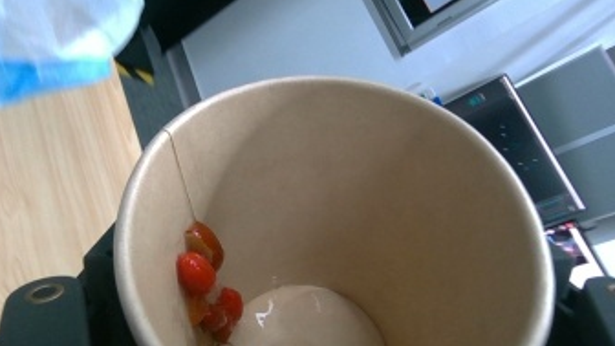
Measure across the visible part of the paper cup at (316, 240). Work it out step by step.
True size ≈ 7.5 cm
Endpoints: (116, 240), (540, 240)
Size in the image = 540 − 116 = 424 px
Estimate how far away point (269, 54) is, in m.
1.636
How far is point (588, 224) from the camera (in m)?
1.735
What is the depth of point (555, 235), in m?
1.482
